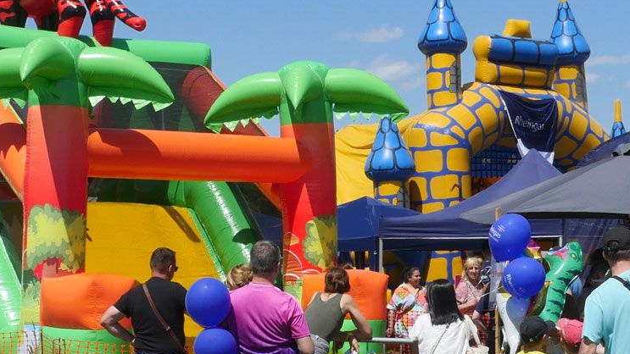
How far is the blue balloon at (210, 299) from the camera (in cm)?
528.1
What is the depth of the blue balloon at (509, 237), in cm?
730.9
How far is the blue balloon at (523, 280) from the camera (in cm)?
642.6
